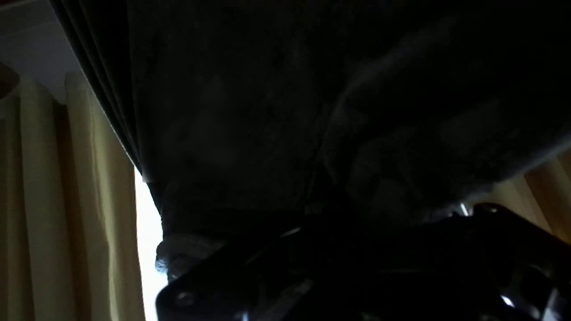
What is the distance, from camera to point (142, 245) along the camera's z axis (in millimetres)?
987

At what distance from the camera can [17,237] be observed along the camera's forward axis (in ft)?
3.069

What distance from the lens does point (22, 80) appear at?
1098mm

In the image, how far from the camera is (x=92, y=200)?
971 mm

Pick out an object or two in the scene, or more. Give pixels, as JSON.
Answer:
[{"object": "robe", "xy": [250, 115]}]

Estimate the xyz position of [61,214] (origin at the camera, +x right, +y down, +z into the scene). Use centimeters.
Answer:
(-67.5, 15.7, 98.1)

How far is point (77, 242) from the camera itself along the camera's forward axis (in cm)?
96.0

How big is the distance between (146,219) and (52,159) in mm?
356

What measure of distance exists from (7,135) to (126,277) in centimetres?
61.0

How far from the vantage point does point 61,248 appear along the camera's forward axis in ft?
3.066

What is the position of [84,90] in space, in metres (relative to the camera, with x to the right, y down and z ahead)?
(-0.695, -0.244, 1.119)

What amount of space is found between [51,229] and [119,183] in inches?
8.60

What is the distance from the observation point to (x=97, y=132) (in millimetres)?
1065

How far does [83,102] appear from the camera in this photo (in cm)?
109.9

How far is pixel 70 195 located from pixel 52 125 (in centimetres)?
26.8
